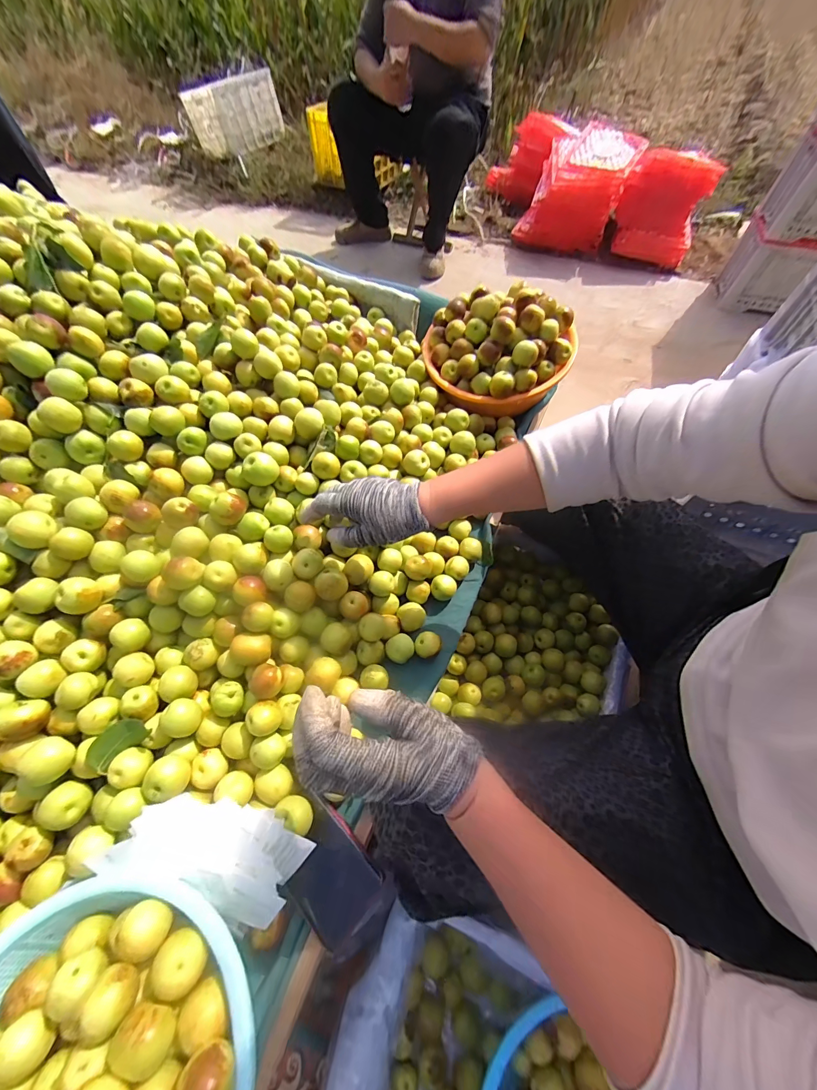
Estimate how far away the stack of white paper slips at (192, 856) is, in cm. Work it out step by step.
Edges: (112, 845), (278, 914)
Actual size ~ 16.8 cm
Size in pixels = sqrt((278 - 112)**2 + (914 - 845)**2) = 180 px
Focal length ~ 370 px
Depth = focal length * actual size / size in pixels = 370 * 16.8 / 180 = 34.5 cm
